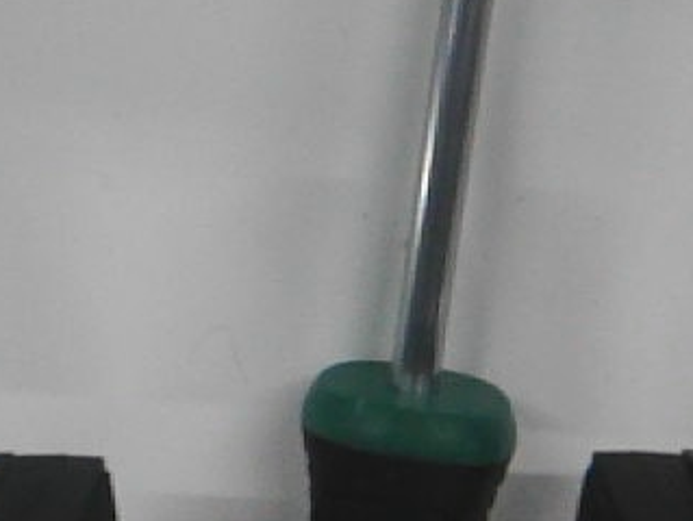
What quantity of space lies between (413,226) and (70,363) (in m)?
0.05

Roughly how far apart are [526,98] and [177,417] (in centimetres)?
6.3

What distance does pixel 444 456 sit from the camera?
0.12m

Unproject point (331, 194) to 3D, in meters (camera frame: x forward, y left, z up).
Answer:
(0.140, 0.002, 0.009)

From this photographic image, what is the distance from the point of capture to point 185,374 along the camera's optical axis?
14.6 cm

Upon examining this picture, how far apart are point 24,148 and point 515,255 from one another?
0.07m

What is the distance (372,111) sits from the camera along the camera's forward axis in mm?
137

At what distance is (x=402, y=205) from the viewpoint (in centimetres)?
14.0

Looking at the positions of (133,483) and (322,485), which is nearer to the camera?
(322,485)

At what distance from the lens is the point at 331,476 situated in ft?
0.41

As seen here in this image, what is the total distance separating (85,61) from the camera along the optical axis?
13.8 cm

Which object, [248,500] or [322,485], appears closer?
[322,485]

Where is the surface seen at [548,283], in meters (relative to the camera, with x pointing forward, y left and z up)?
(0.141, -0.026, -0.003)

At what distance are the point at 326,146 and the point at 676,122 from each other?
44mm

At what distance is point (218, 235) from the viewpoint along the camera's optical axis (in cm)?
14.2

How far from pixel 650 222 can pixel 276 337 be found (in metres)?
0.05

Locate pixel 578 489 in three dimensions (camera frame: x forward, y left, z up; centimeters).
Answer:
(14.7, -3.1, -3.1)

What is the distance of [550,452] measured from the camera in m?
0.15

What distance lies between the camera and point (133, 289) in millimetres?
144

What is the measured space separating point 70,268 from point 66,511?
0.05 meters
